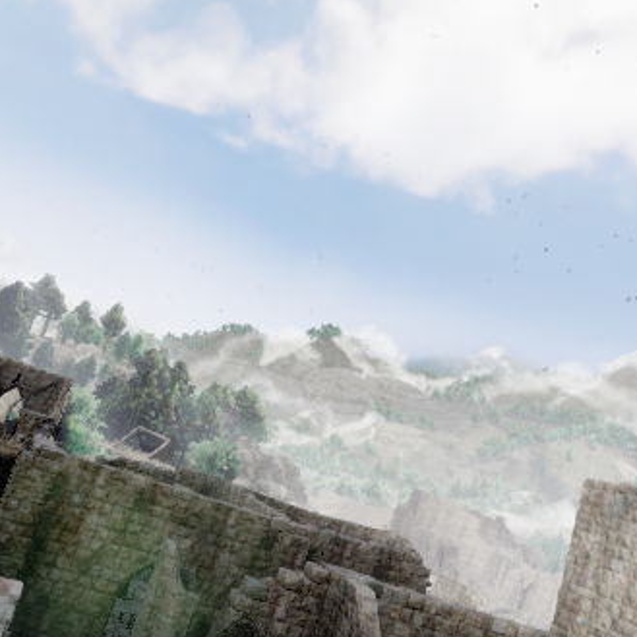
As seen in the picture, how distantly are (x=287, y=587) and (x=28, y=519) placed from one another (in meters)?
8.81

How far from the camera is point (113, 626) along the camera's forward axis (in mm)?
25464

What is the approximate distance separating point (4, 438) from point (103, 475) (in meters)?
14.3

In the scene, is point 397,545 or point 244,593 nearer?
point 244,593

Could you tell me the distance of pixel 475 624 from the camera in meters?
21.3

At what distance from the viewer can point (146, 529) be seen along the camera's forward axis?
69.6 feet

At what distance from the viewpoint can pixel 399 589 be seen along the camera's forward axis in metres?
20.8

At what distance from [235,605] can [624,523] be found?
1444cm

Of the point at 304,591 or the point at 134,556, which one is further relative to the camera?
the point at 134,556

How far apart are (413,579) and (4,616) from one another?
66.8 ft

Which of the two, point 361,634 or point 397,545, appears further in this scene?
point 397,545

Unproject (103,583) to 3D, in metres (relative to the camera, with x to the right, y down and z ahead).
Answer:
(-7.46, 9.23, 20.39)

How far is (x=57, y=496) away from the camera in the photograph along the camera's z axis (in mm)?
20198

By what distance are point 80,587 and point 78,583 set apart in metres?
0.15

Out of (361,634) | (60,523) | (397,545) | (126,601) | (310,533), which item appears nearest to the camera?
(361,634)

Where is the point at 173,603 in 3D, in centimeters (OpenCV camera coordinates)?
(-425, 830, 1721)

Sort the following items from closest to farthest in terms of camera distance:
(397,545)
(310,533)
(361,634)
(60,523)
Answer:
(361,634), (60,523), (310,533), (397,545)

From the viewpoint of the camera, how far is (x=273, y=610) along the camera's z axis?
18.8 metres

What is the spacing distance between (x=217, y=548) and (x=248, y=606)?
13.3 feet

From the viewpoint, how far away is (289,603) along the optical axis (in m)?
19.0

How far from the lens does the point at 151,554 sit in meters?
21.2

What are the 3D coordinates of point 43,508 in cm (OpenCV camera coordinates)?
(-921, 641, 1973)

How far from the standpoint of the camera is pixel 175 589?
17.3 m
